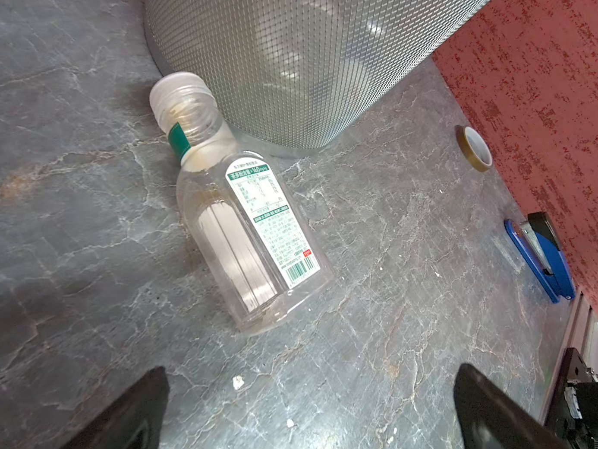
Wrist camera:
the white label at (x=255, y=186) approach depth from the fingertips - 4.0 inches.
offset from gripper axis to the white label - Left 1.2 inches / up 1.0 inches.
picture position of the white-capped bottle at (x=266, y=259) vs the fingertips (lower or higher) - Higher.
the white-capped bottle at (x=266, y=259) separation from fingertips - 3.0 inches.
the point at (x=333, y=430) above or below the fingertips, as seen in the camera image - Below.
